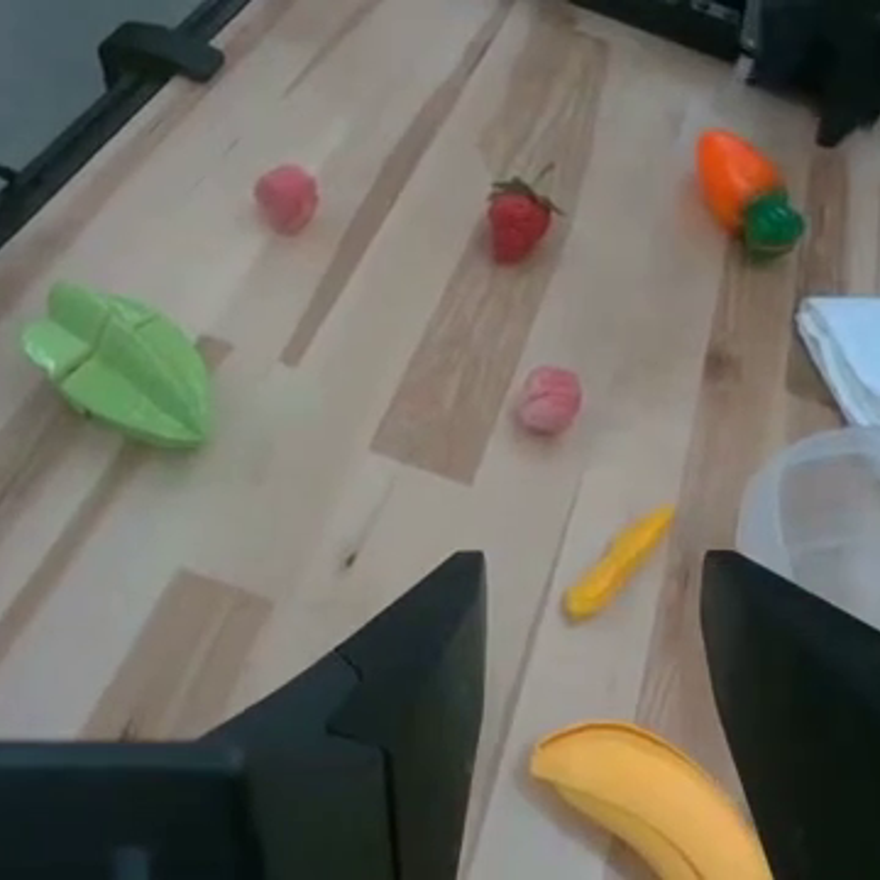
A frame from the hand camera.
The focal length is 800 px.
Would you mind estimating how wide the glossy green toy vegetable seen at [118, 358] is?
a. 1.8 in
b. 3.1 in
a.
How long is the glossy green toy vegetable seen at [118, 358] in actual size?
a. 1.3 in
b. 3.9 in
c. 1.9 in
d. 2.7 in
d.
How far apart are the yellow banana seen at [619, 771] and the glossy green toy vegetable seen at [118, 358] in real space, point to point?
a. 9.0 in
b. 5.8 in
a.
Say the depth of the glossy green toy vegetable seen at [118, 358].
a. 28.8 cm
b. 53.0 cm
a.
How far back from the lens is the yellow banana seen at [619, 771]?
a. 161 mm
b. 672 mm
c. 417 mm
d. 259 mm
d.
